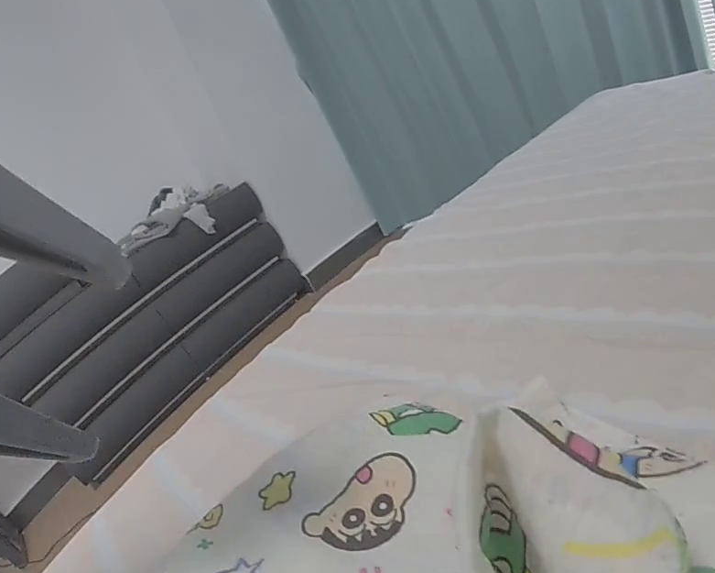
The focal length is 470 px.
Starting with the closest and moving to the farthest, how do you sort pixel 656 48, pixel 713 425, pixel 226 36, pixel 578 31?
1. pixel 713 425
2. pixel 656 48
3. pixel 578 31
4. pixel 226 36

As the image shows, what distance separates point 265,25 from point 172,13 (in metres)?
0.40

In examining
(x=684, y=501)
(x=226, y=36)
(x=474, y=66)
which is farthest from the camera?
(x=226, y=36)

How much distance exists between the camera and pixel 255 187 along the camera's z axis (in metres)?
2.05

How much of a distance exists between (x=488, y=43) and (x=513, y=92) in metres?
0.19

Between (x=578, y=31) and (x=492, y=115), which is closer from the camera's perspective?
(x=578, y=31)

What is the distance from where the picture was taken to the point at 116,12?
1846mm

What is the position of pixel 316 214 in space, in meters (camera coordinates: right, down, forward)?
(-0.189, -0.322, 2.212)

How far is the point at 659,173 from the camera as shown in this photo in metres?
0.44

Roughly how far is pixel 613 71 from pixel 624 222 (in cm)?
128.2

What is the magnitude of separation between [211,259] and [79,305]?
1.707 ft

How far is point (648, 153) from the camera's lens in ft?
1.68

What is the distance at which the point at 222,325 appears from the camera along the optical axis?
190.0 centimetres

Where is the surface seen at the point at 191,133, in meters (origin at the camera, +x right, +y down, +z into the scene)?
(-0.710, -0.647, 2.034)

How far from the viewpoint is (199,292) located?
1854mm

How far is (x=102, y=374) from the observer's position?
1620 mm

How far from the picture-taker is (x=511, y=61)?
1564mm

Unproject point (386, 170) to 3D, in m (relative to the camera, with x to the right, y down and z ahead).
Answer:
(0.123, -0.537, 2.223)

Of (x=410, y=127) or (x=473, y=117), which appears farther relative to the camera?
(x=410, y=127)

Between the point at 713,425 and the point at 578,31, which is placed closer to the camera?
the point at 713,425

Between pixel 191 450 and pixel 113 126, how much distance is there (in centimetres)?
192.4

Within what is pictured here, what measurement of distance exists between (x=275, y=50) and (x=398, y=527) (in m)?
2.22

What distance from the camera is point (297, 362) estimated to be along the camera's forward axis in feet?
1.48
